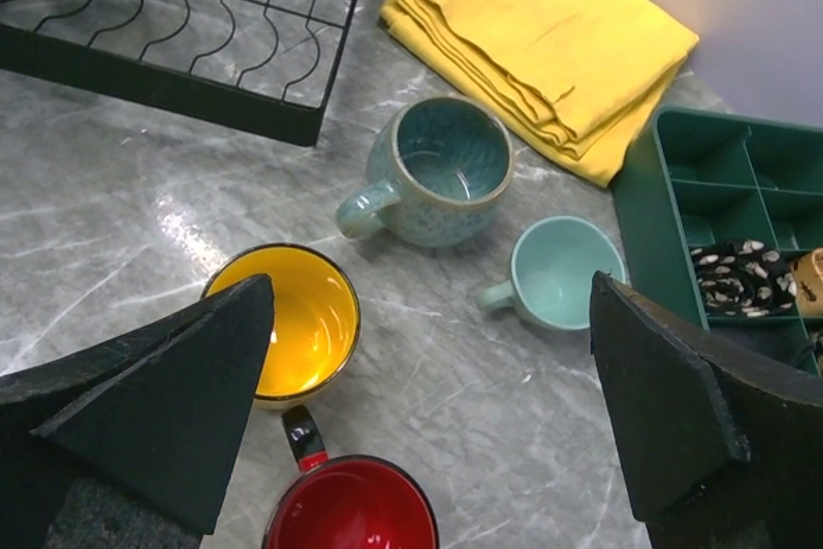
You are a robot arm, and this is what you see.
**With respect to the gripper, is the yellow cup located at <315, 335> located on the left or on the right?**
left

**what's the side-to-side gap from the fingers to the yellow cloth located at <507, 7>
(in cm) Digits only. Positive means right.**
6.0

**How far are the tips of the gripper jaws from the red cup located at <351, 505>? (in cm) Digits only.**
26.1

**how far ahead of the gripper tips is the yellow cup located at <315, 335> along its axis
(in cm) Digits only.**
10.0

**Is the yellow cloth beyond where the jaws end up after a 60 centimeters advance along their pointing direction? Answer yes or no.**
No.

